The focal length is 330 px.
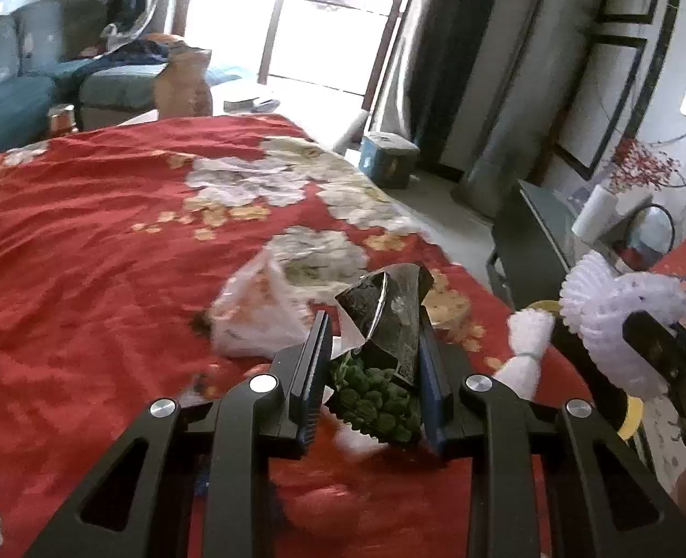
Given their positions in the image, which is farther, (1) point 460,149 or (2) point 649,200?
(1) point 460,149

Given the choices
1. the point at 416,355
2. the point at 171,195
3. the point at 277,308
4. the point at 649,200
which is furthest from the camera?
the point at 649,200

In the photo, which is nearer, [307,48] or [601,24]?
[601,24]

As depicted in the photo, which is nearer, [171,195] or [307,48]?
[171,195]

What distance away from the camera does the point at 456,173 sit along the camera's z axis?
6.738ft

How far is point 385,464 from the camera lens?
0.183m

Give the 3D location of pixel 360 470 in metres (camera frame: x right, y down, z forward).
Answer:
(0.008, 0.106, 0.162)

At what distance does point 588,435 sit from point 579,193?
1490mm

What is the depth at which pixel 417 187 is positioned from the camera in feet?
6.344

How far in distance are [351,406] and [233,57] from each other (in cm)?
264.2

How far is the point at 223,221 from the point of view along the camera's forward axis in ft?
1.132

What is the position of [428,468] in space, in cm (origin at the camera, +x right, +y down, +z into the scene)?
(5.5, 13.2, 19.8)

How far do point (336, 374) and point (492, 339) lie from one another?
25.8cm

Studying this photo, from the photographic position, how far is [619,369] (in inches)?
4.99

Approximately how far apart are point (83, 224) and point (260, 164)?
0.900 ft

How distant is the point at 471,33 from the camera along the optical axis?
1.421m

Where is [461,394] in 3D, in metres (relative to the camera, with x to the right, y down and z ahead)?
(0.029, 0.029, 0.076)

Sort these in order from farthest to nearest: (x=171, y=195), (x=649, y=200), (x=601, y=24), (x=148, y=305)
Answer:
(x=601, y=24)
(x=649, y=200)
(x=171, y=195)
(x=148, y=305)

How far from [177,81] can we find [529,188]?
1334 millimetres

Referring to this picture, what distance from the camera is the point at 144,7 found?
140.0 centimetres

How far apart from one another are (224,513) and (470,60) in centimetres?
213.2

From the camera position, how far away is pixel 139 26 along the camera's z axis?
1485 mm

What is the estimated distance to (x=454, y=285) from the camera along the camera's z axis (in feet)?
1.156
